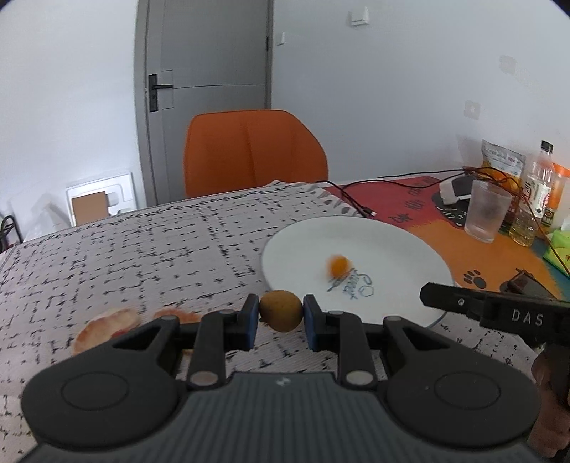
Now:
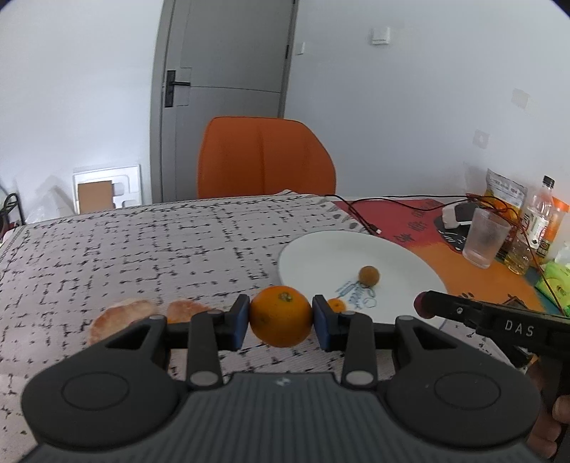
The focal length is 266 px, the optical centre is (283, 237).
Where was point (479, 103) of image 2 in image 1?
[467, 74]
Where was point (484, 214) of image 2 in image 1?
[483, 186]
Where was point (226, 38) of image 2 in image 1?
[204, 36]
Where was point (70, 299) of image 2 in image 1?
[57, 315]
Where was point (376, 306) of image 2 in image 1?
[374, 294]
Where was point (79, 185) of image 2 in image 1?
[73, 200]
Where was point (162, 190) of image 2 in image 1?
[156, 195]
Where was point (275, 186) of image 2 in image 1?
[265, 177]
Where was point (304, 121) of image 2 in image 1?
[292, 110]
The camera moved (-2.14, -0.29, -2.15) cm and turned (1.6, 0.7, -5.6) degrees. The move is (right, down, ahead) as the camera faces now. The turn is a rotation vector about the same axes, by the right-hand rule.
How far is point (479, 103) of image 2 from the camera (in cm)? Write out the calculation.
Match in image 1: (467, 74)
Lens distortion: too large to triangulate
Depth by eye: about 58.1 cm
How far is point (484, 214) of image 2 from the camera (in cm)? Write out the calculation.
Match in image 1: (483, 186)
Lens distortion: too large to triangulate
Depth by eye: about 40.4 cm
